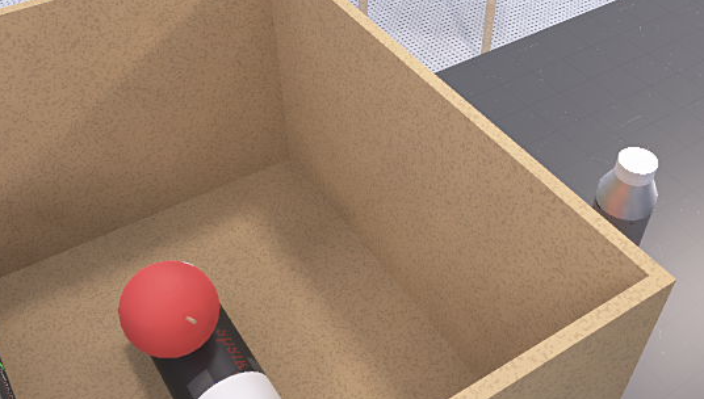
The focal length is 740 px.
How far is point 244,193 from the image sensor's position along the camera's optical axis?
68.8 cm

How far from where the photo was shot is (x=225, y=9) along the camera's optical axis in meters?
0.58

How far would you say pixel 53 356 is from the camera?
57.0cm

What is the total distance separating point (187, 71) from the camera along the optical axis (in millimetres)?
600

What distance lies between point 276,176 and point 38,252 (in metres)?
0.21

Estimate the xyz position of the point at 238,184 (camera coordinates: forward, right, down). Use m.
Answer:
(0.697, -0.104, -0.014)

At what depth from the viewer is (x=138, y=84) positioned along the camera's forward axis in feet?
1.92

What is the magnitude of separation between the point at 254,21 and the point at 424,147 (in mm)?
210

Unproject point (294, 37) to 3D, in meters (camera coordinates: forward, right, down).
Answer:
(0.590, -0.044, -0.126)

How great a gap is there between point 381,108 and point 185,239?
0.24 m

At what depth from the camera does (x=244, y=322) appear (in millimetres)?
587

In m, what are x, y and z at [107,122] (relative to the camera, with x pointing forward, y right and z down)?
(0.590, -0.188, -0.059)

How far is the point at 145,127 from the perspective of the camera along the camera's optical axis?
61.2cm

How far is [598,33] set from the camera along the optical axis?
2.846ft

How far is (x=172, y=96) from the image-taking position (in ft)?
1.99
